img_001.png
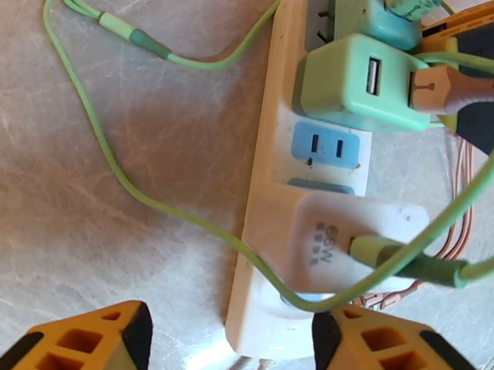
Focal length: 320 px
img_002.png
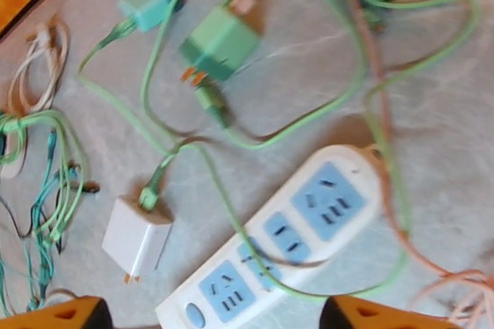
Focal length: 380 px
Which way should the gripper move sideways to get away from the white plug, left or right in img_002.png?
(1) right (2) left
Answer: (1) right
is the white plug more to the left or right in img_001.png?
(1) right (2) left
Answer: (1) right
